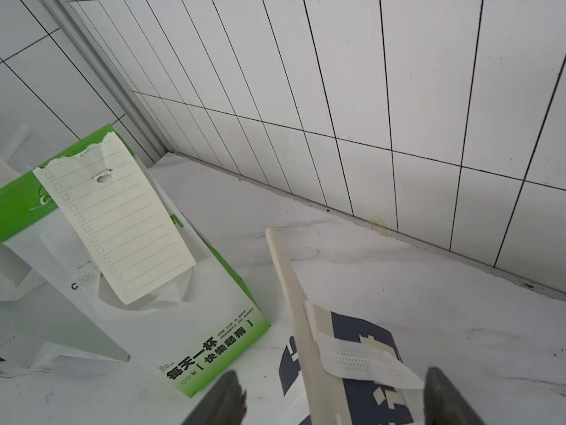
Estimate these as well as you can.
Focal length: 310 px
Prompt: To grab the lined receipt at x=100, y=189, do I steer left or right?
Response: Left

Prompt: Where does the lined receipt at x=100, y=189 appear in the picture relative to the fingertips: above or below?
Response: Above

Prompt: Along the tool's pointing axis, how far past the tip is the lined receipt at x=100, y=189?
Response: Approx. 0.188 m

